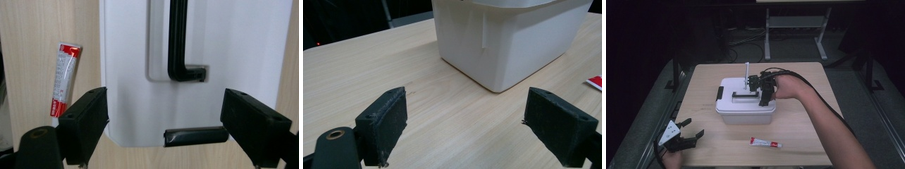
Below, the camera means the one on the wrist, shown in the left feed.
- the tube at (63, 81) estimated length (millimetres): 119
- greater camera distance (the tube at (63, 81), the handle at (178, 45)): tube
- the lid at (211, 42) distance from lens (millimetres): 139
